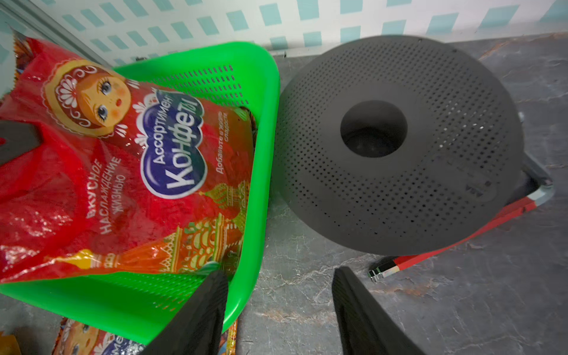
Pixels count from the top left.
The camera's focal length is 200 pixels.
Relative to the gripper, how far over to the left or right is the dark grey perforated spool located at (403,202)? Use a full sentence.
The arm's lateral step to align the jaws with the dark grey perforated spool located at (403,202) is 9cm to the right.
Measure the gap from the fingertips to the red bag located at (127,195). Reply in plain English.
Straight-line range from the fingertips to the red bag located at (127,195): 17cm.
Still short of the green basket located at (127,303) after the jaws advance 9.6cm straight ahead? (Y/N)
N
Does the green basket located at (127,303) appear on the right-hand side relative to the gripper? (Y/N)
N
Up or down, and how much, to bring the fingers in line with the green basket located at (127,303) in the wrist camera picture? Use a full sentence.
In the wrist camera image, the vertical offset of the green basket located at (127,303) from the gripper's pointing line is 8cm down.
